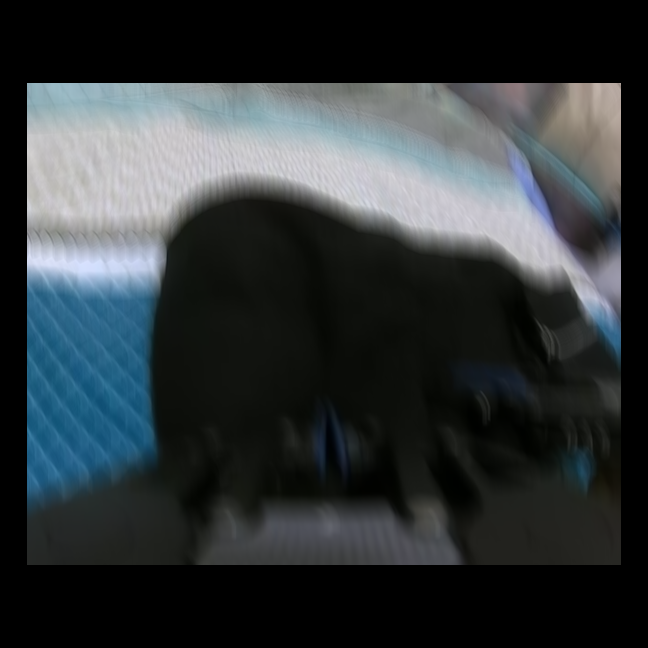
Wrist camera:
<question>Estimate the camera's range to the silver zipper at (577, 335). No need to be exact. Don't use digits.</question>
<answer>Twenty-seven centimetres.</answer>
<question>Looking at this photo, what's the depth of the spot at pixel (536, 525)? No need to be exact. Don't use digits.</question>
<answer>Five centimetres.</answer>
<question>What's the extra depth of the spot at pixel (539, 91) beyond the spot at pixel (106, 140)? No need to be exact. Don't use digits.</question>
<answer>Forty-six centimetres.</answer>
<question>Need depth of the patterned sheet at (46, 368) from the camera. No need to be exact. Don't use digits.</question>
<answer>Thirteen centimetres.</answer>
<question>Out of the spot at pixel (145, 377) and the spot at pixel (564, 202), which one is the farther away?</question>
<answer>The spot at pixel (564, 202).</answer>
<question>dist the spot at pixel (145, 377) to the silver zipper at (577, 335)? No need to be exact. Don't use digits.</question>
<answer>Thirty-six centimetres.</answer>
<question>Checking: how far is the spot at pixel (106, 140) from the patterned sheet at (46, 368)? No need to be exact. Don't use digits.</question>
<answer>Twenty-nine centimetres.</answer>
